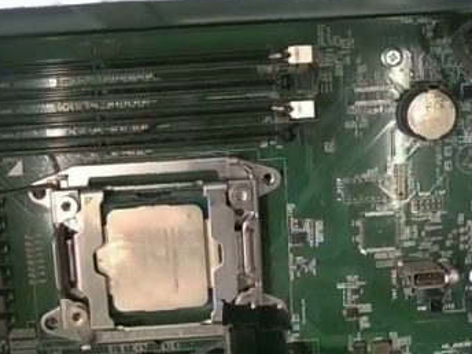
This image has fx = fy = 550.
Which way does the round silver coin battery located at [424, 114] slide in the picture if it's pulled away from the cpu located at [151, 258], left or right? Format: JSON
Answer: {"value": "right"}
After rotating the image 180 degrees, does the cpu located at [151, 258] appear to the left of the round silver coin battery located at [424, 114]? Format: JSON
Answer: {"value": "no"}
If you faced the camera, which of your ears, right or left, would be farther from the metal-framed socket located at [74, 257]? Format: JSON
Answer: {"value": "left"}
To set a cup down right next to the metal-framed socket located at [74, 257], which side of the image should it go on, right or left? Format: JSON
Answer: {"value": "left"}
